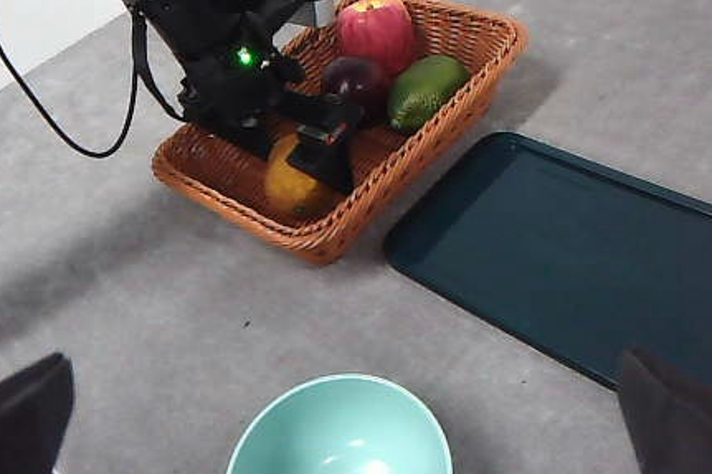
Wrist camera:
Q1. If each were laid down on its own shelf, which would need the shorter shelf, the red apple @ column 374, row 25 or the dark teal plate @ column 587, row 260?
A1. the red apple

Q2. Bucketing x into two bins where bin 0 is the left half, which does the part of the brown wicker basket @ column 194, row 161 fall in, column 0 or column 1?
A2. column 0

Q3. To tow the brown wicker basket @ column 194, row 161 toward the nearer side edge of the picture, do you pull it left?
A3. yes

